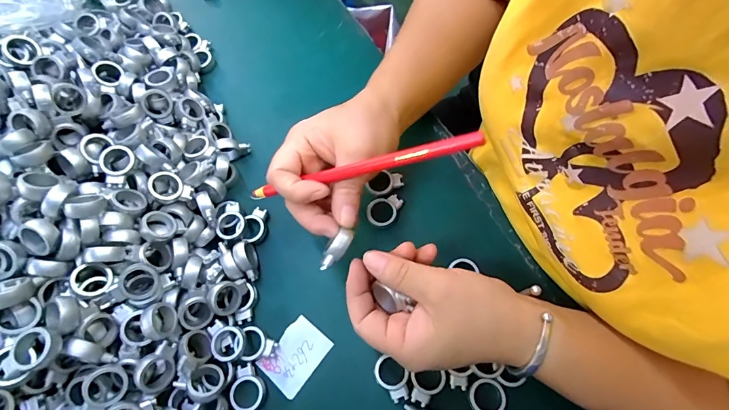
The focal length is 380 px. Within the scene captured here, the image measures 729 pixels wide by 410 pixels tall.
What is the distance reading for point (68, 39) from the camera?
14.29 inches

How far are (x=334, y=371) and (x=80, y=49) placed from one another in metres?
0.370

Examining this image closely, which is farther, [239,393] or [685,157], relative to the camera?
[239,393]

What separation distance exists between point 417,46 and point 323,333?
247mm

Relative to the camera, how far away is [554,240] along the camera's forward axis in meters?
0.249

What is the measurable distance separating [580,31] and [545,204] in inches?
4.13

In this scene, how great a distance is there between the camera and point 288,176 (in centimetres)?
25.5

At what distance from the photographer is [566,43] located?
8.33 inches

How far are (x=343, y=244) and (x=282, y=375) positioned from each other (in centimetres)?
12.9

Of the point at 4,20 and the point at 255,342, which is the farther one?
the point at 4,20

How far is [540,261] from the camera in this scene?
0.301 m

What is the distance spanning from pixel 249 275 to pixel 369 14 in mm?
447

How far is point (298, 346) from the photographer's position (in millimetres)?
306

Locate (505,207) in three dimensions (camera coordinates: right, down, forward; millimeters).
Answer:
(124, 2, 332)

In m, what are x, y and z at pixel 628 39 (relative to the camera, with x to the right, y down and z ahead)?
(0.126, -0.079, 0.180)

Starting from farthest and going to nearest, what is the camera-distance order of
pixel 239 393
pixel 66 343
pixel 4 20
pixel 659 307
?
pixel 4 20
pixel 239 393
pixel 66 343
pixel 659 307

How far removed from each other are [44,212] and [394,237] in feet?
0.861

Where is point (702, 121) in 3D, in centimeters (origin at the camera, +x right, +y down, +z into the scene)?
(14.3, -3.5, 16.0)

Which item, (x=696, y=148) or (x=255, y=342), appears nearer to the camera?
(x=696, y=148)

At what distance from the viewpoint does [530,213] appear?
0.871 feet

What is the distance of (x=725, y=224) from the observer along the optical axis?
16.0 cm

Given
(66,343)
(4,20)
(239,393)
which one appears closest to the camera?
(66,343)

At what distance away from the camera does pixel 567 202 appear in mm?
237
